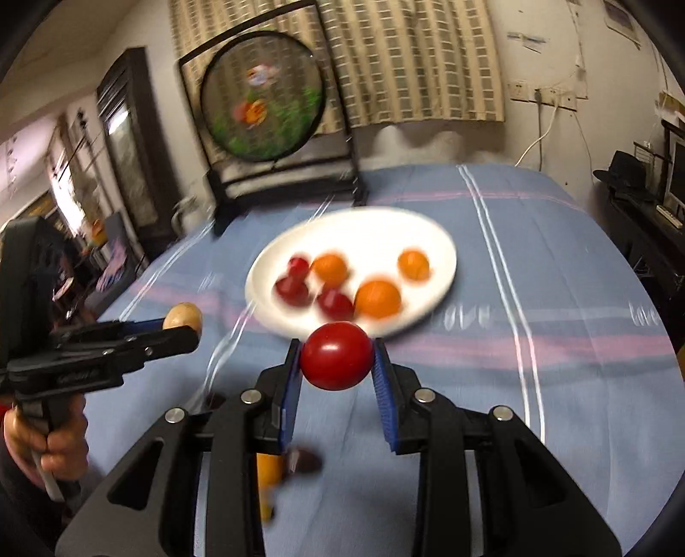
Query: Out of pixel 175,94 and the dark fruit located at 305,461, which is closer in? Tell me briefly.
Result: Should be the dark fruit located at 305,461.
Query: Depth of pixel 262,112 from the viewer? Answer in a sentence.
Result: That's 17.1 inches.
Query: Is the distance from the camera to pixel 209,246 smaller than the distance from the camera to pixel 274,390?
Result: no
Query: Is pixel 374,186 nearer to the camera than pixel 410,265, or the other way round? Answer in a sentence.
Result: I'd say pixel 410,265.
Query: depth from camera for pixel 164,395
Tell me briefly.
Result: 9.0 inches or so.
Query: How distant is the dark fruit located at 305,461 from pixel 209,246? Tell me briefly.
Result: Straight line: 19.3 inches.
